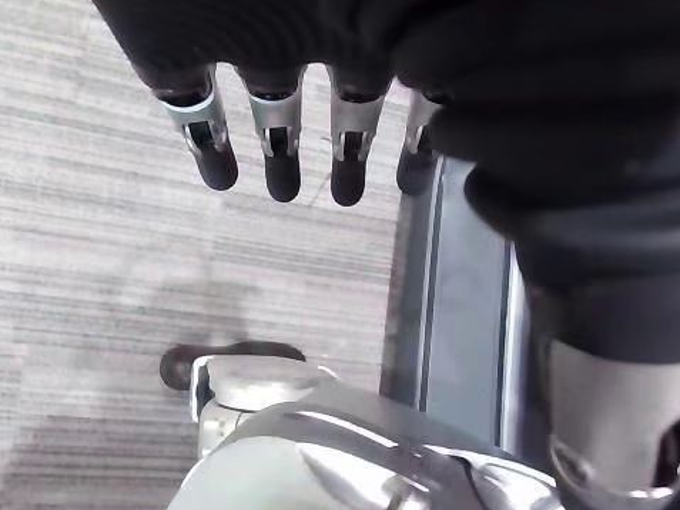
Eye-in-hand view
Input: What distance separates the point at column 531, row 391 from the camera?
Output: Approx. 49.4 centimetres
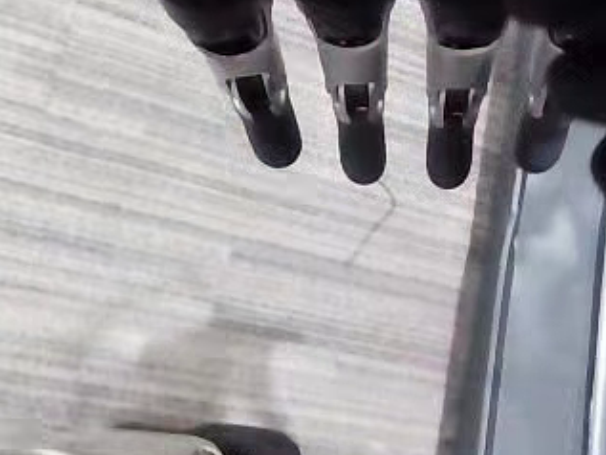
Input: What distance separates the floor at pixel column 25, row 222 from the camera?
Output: Approx. 60.0 centimetres
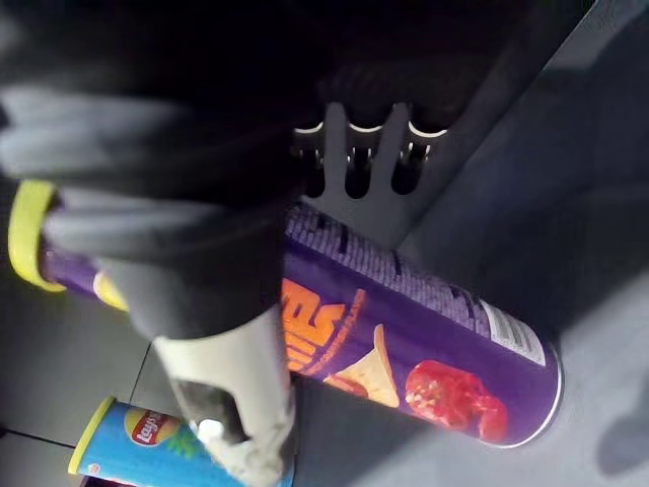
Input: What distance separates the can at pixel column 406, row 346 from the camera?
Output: Approx. 11.8 centimetres
